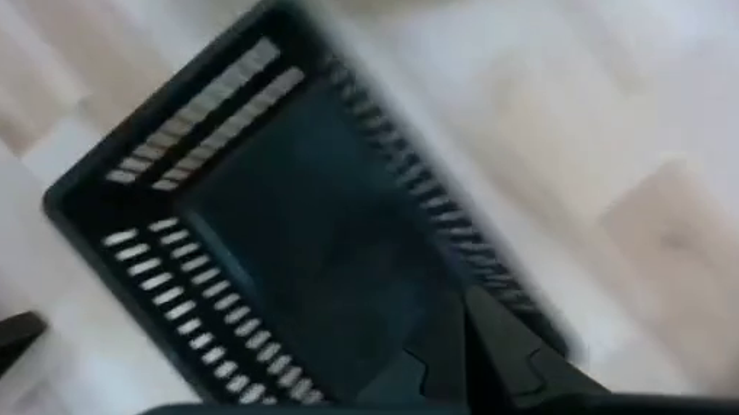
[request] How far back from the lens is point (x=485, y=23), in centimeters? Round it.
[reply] 20
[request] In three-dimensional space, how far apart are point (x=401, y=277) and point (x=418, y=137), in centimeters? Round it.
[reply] 6
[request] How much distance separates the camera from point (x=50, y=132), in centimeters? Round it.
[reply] 23
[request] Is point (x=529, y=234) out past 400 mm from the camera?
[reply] No
